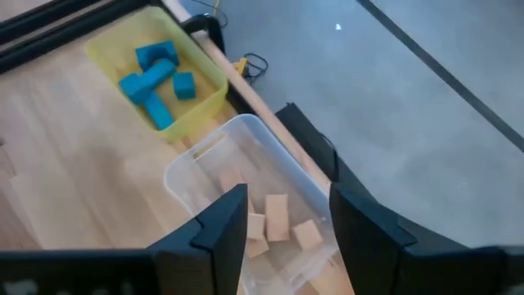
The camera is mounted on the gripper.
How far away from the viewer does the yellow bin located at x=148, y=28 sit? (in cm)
approx. 42.7 centimetres
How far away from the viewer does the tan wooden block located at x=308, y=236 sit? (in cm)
approx. 34.5 centimetres
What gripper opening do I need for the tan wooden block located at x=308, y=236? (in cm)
approx. 3.0 centimetres
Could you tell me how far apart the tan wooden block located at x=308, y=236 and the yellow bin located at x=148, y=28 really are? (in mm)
approx. 403 millimetres
